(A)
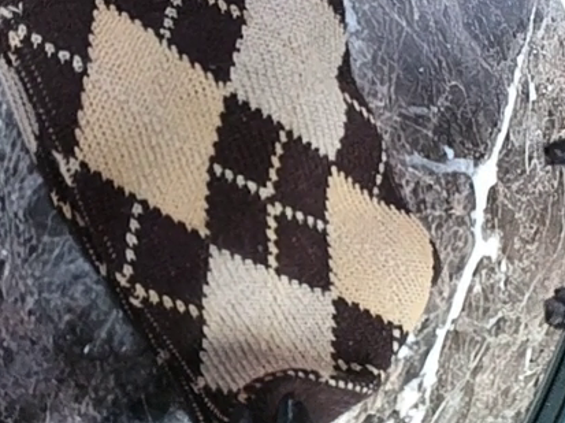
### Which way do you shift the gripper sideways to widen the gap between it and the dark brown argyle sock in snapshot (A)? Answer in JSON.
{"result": "right"}

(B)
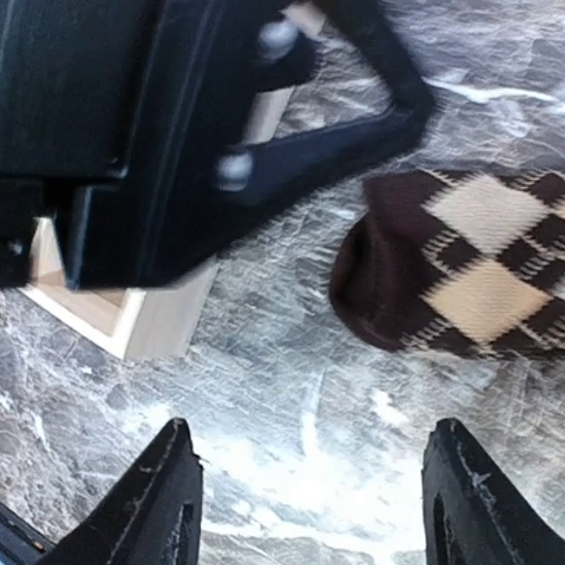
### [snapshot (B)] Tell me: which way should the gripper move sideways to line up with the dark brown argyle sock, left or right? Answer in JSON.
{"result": "right"}

